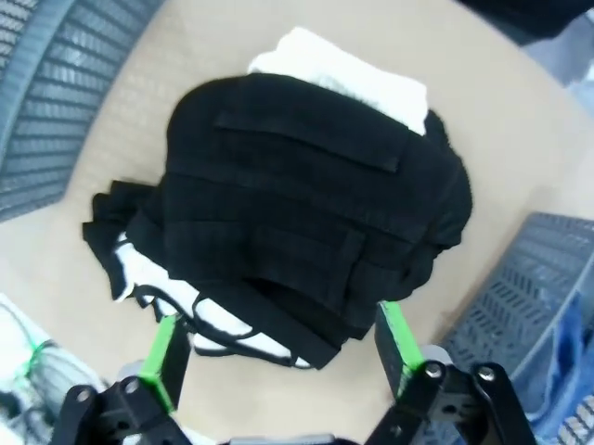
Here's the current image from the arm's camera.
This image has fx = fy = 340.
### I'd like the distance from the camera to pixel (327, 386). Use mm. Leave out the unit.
351

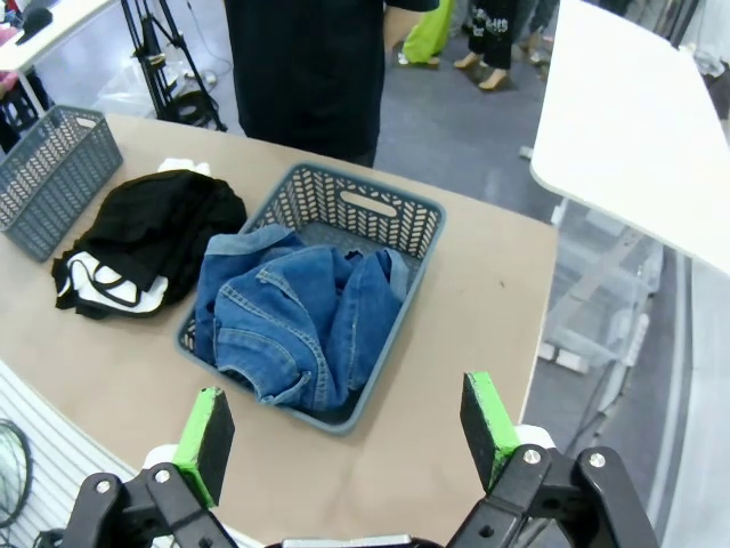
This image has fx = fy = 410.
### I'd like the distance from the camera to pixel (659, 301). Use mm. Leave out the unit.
1546

